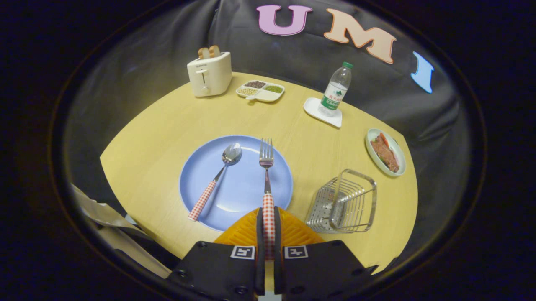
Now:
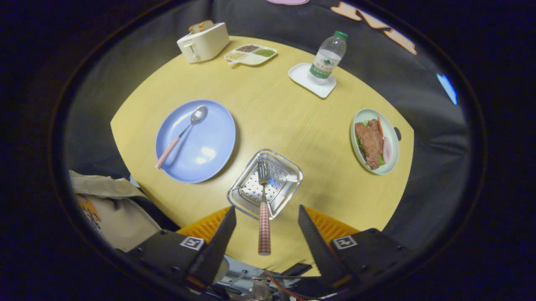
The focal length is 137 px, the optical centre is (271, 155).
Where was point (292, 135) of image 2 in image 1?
[331, 163]
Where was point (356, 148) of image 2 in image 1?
[378, 161]
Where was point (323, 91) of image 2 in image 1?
[336, 121]
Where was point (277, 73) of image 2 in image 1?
[293, 109]
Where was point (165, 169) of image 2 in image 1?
[202, 220]
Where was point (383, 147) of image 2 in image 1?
[393, 154]
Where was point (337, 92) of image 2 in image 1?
[345, 120]
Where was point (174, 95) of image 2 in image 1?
[187, 132]
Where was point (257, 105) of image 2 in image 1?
[290, 140]
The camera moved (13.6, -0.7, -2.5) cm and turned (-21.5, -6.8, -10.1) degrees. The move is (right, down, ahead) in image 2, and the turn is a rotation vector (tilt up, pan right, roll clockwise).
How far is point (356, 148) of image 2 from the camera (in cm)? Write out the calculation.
In image 1: (378, 161)
Lens distortion: too large to triangulate
Depth ≈ 28.7 cm
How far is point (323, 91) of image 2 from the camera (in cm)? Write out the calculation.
In image 1: (336, 121)
Lens distortion: too large to triangulate
Depth ≈ 33.0 cm
